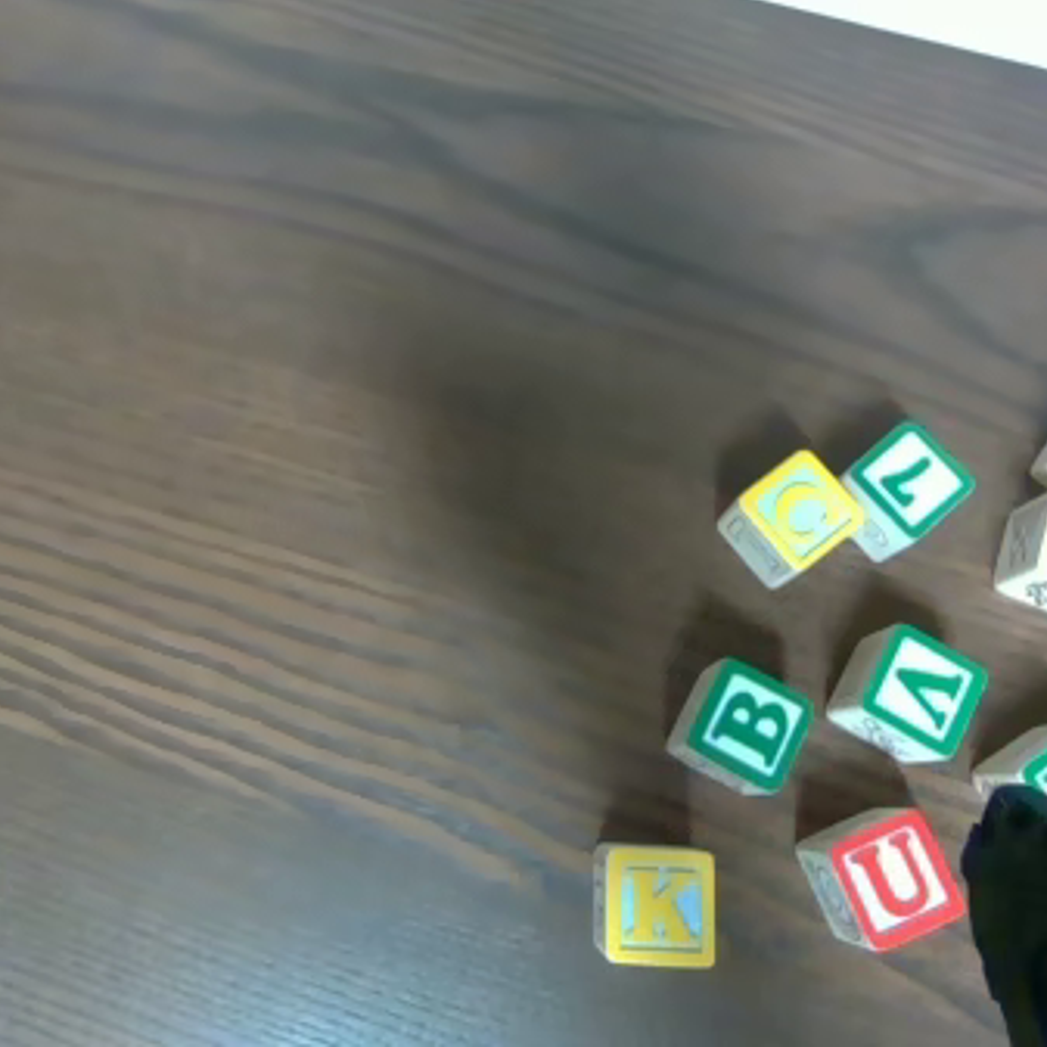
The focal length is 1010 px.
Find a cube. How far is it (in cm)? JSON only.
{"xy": [890, 896], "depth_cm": 28.0}
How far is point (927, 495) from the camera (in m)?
0.314
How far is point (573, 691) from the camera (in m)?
0.326
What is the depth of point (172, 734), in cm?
32.2
